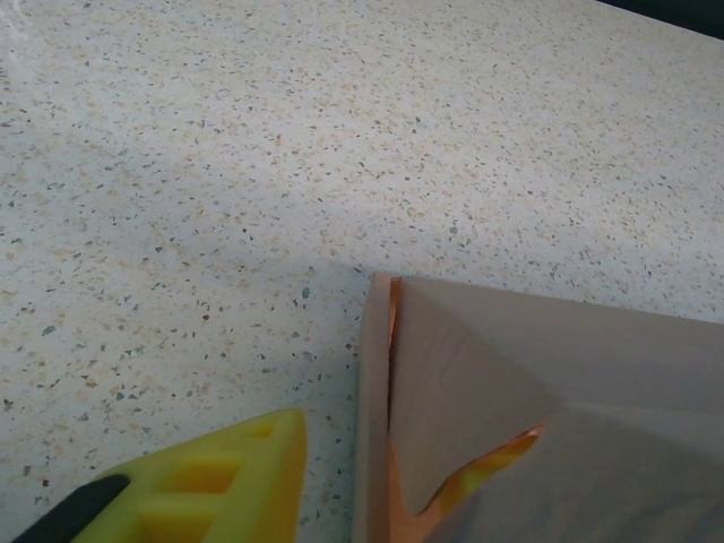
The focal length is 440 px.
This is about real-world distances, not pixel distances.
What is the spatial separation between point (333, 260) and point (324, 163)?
0.062 meters

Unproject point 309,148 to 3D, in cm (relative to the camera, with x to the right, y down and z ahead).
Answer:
(-2.8, -6.6, 23.6)

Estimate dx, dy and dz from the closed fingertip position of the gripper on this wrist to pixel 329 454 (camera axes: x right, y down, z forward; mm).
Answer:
(-13, 30, 62)

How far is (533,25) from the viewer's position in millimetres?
374

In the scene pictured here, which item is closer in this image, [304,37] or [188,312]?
[188,312]

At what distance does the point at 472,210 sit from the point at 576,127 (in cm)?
12.9

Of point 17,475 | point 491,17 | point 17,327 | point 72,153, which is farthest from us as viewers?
point 491,17

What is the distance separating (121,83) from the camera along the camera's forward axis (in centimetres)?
23.5

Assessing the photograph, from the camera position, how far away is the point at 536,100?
0.310m

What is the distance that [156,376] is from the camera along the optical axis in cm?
15.7

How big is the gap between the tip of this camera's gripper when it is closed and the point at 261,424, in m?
0.023

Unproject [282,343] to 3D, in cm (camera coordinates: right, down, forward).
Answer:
(-3.1, 2.9, 17.4)

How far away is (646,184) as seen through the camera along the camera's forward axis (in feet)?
0.924

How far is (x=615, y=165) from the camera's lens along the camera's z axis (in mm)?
286

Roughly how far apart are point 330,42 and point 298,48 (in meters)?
0.025

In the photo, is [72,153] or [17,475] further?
[72,153]

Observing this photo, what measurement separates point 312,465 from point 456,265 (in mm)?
112

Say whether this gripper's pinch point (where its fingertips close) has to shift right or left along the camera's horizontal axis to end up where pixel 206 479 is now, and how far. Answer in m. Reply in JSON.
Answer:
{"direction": "left", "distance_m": 0.027}

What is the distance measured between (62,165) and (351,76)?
0.170m

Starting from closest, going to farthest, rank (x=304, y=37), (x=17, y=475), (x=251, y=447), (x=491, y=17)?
(x=251, y=447) < (x=17, y=475) < (x=304, y=37) < (x=491, y=17)

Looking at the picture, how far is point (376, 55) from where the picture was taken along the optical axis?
0.978 feet

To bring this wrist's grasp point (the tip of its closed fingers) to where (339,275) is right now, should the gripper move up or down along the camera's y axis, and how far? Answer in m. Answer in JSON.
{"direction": "up", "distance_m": 0.032}

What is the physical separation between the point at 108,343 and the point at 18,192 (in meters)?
0.084

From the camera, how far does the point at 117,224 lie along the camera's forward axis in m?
0.187

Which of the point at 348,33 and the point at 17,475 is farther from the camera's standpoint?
the point at 348,33

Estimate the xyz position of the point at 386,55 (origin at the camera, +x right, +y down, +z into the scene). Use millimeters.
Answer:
(17, -147, 301)

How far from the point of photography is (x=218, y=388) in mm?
159
